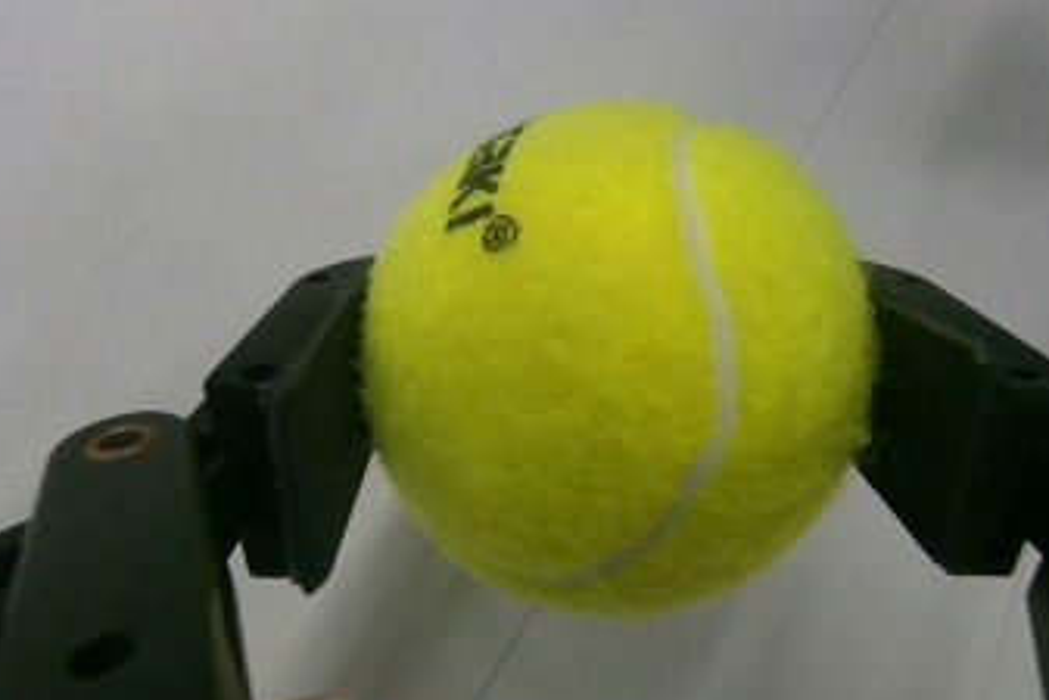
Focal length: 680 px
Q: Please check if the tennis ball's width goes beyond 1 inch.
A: yes
